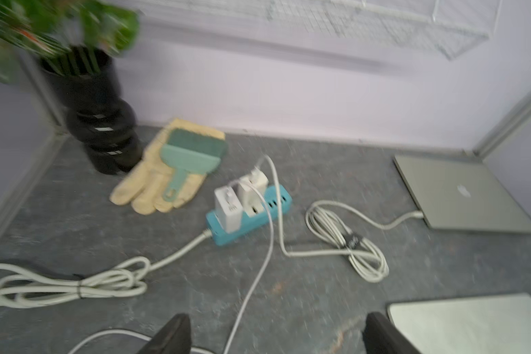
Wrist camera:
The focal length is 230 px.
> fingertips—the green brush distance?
around 449 millimeters
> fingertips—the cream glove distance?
around 415 millimeters
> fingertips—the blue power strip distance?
around 299 millimeters
